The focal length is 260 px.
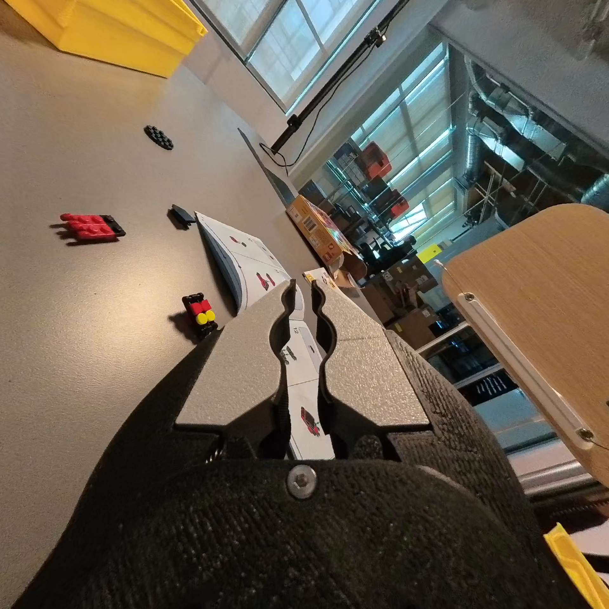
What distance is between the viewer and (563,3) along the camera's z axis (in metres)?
2.11

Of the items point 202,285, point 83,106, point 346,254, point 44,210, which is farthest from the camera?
point 346,254

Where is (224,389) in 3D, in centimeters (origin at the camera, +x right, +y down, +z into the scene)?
(-2.3, 2.4, 7.3)

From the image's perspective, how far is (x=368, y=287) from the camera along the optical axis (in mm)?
2986

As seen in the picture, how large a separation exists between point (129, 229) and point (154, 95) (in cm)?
32.4

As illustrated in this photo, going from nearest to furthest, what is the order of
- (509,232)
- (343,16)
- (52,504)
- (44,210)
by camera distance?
(52,504) < (44,210) < (509,232) < (343,16)

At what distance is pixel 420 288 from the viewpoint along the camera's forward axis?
3.94m

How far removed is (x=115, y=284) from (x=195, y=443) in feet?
0.45

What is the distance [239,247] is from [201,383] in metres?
0.22

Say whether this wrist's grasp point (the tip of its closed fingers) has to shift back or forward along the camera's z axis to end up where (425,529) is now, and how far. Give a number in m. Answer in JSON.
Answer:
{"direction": "back", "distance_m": 0.109}

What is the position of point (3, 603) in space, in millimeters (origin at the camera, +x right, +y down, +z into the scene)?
(-86, 85, 73)

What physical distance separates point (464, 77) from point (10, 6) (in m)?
5.06

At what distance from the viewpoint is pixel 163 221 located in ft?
0.73

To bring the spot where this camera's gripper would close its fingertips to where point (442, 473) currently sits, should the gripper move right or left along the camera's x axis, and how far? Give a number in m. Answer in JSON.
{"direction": "right", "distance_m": 0.030}

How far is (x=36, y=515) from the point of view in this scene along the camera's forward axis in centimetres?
8.6

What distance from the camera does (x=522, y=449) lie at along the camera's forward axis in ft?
10.25

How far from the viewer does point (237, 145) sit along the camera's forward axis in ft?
1.82

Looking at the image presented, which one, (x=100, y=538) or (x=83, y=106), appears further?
(x=83, y=106)

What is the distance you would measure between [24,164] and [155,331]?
130 millimetres

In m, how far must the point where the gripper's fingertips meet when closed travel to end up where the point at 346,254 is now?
0.42

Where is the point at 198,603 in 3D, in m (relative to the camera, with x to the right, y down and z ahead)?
(-0.015, 0.044, 0.037)

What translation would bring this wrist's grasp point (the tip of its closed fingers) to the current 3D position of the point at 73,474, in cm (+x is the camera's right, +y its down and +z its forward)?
(-8.7, 7.8, -5.6)

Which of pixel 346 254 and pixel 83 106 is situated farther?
pixel 346 254

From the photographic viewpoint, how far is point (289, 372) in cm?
22.9

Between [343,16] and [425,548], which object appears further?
[343,16]

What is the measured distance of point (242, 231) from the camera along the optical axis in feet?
1.08

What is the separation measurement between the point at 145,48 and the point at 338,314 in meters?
0.49
